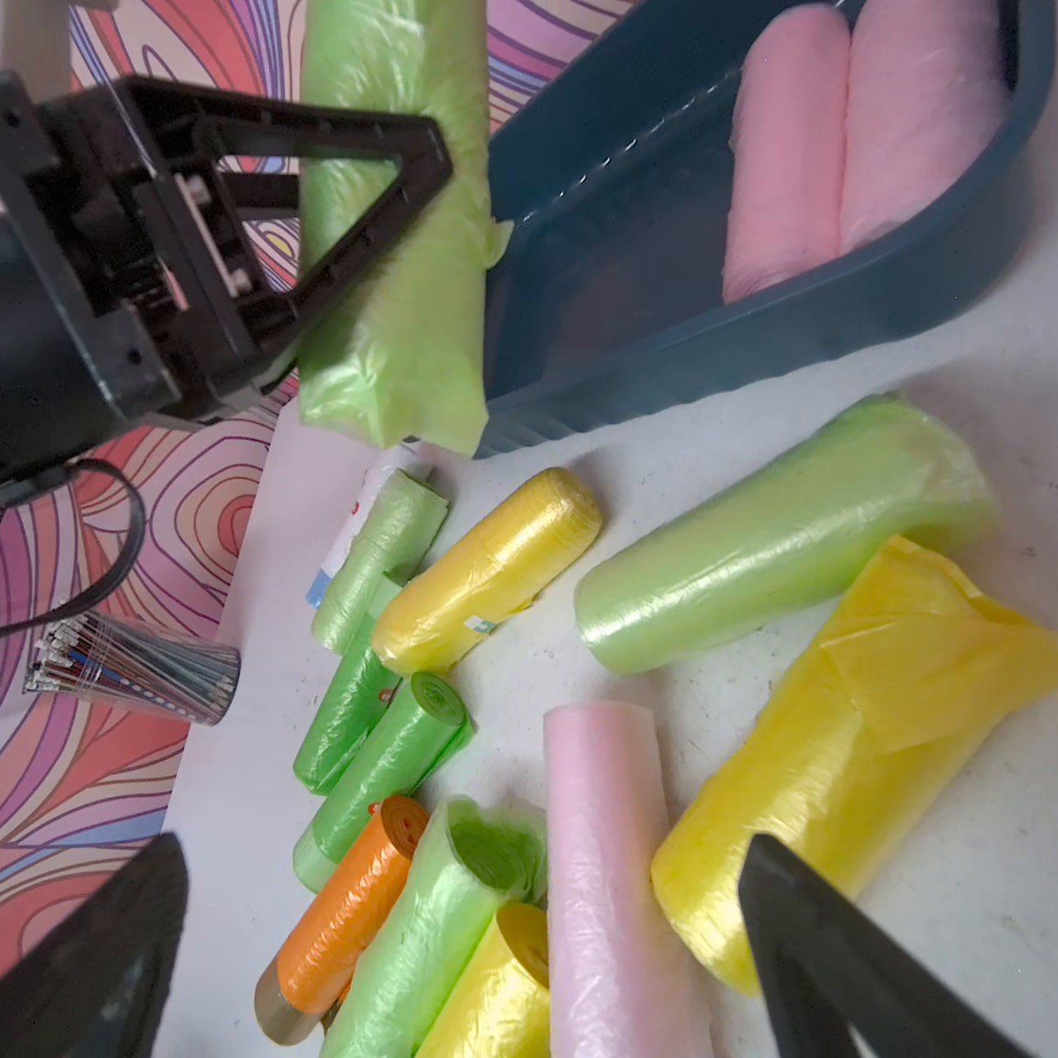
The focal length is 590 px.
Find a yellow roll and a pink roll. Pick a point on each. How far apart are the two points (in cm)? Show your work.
Yellow roll: pixel (923, 663), depth ≈ 17.0 cm
Pink roll: pixel (629, 1008), depth ≈ 20.5 cm
Difference across the image ≈ 14.0 cm
Depth difference = 20.5 - 17.0 = 3.5 cm
Distance = √(difference across the image² + depth difference²) = √(14.0² + 3.5²) = 14.4 cm
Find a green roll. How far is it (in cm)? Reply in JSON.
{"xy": [776, 545], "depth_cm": 22.1}
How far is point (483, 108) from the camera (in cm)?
17.6
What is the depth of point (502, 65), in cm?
48.9
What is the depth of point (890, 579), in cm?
18.4
